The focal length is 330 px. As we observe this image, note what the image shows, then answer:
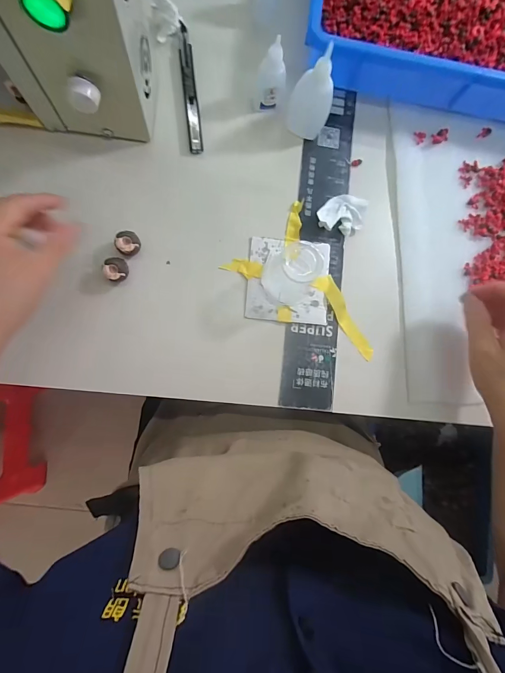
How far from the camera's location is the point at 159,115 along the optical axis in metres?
0.370

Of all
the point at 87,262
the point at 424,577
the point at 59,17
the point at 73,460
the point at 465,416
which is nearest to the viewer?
the point at 424,577

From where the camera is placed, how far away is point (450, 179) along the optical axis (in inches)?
15.73

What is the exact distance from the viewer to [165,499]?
0.808 ft

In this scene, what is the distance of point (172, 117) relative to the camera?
0.371m

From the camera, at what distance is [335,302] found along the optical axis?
36.9 cm

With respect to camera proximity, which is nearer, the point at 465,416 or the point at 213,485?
the point at 213,485

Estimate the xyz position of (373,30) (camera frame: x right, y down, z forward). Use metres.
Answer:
(0.141, -0.357, 0.387)

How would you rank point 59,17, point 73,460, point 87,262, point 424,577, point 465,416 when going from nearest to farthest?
point 424,577 → point 59,17 → point 87,262 → point 465,416 → point 73,460

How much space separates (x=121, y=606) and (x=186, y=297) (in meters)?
0.257

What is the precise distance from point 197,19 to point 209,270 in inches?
11.39

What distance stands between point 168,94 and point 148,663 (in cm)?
48.3

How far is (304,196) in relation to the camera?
38.0 centimetres

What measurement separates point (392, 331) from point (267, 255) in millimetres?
166

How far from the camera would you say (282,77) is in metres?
0.352

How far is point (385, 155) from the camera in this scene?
1.297 ft

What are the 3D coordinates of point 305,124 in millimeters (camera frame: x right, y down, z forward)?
(59, -235, 369)

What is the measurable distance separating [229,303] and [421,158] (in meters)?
0.289

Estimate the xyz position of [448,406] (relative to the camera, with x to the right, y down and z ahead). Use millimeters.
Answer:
(222, 79, 376)

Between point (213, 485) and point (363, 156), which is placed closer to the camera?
point (213, 485)

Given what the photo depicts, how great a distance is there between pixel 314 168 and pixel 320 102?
0.064 m

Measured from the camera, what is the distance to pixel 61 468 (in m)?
1.051
